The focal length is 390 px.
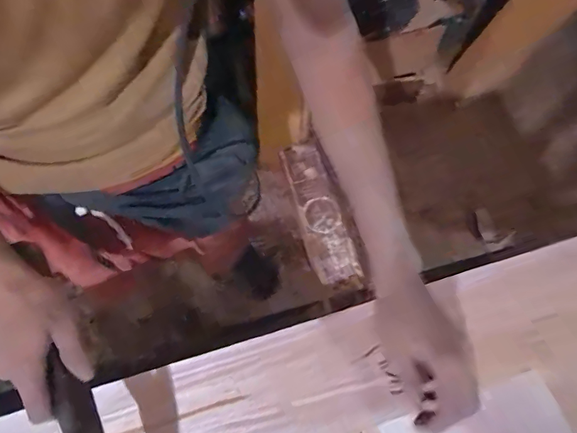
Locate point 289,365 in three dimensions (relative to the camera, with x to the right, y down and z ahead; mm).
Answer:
(0, 164, 444)

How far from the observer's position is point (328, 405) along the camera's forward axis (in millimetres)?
434

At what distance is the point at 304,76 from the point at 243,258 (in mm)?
392

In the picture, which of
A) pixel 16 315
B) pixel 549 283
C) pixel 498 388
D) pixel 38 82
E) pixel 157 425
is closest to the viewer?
pixel 38 82

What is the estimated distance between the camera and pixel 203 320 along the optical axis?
0.69m

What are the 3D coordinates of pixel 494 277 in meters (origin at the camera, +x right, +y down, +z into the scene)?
(0.309, 0.089, 0.607)

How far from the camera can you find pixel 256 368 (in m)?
0.45

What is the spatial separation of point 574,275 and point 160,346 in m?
0.62

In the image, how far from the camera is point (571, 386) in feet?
1.68

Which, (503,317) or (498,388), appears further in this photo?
(503,317)

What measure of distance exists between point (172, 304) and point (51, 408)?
0.34 m

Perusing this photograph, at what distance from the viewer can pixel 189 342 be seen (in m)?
0.68

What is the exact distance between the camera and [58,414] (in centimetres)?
35.2

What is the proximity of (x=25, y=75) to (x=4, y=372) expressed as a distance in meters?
0.26

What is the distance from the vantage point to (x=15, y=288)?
35.3 cm

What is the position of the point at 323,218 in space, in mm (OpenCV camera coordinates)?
(50, 1, 565)

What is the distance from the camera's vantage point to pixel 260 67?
67.3cm

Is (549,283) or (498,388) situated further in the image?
(549,283)

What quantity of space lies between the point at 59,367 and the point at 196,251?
35.5 cm

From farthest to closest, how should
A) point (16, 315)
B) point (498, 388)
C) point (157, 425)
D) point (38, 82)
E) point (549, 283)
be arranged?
point (549, 283), point (498, 388), point (157, 425), point (16, 315), point (38, 82)

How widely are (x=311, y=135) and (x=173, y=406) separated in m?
0.46

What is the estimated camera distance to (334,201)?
581mm
